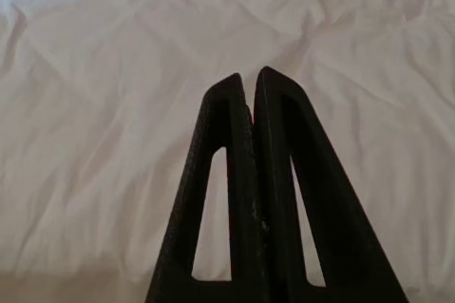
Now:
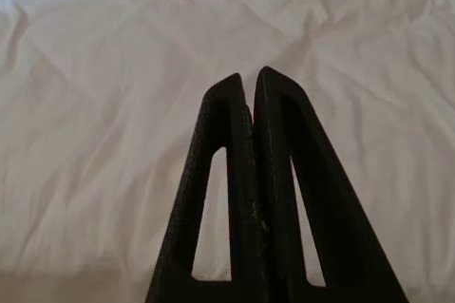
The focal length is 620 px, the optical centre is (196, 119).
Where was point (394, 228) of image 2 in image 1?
[392, 228]
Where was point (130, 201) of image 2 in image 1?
[128, 202]
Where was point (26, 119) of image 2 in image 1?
[24, 120]
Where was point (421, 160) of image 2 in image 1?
[418, 159]
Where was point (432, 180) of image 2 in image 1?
[430, 180]
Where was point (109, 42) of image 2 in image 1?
[107, 43]
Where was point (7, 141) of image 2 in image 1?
[5, 142]
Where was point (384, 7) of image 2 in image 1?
[381, 7]
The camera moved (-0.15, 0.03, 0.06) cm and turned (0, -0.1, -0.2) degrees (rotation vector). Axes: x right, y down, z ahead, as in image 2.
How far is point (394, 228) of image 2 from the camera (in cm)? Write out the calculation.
In image 1: (392, 228)
Lens distortion: small
Corrected for the turn = (392, 228) rotated by (0, 0.1, 0.2) degrees = (393, 229)
Shift in x = 393 - 394 = -1 px, too small to triangulate
Depth by eye ~ 48.6 cm
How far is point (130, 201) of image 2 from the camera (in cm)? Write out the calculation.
In image 1: (128, 202)
Lens distortion: small
Corrected for the turn = (128, 202) rotated by (0, 0.1, 0.2) degrees = (129, 202)
Shift in x = 129 - 130 = -1 px, too small to triangulate
Depth by eye ~ 50.9 cm
